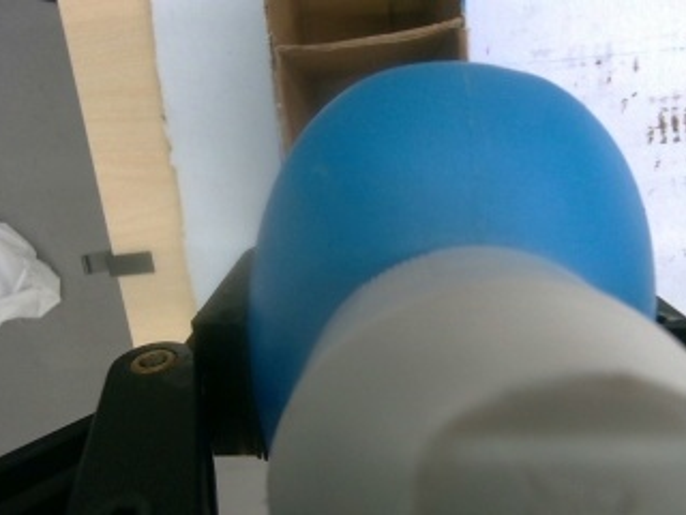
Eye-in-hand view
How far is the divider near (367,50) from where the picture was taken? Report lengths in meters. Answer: It's 0.246 m away.
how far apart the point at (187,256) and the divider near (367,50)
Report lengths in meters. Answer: ~0.284 m
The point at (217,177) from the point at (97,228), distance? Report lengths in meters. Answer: Somewhere around 0.862 m.
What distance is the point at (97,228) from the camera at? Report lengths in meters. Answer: 1.151 m.
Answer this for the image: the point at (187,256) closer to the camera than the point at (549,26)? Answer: No
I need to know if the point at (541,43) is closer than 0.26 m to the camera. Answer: No
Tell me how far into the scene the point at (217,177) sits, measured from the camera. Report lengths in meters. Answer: 0.431 m from the camera.
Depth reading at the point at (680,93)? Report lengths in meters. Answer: 0.379 m from the camera.
